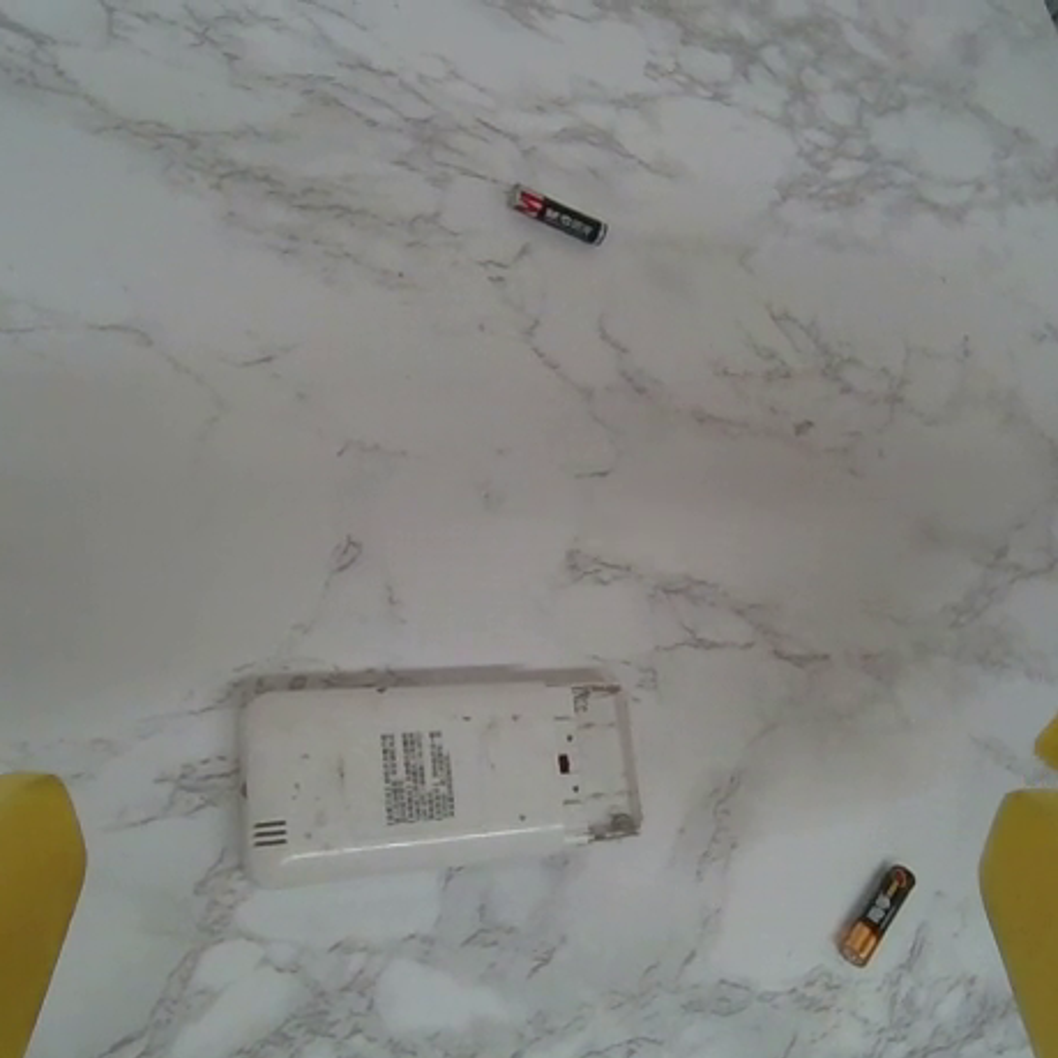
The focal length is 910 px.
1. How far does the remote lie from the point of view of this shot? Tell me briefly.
Estimated at 260 mm.
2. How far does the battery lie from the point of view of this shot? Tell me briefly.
Estimated at 368 mm.
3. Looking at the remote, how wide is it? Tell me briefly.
Around 53 mm, I'd say.
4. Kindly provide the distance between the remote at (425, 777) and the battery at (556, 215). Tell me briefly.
Roughly 233 mm.
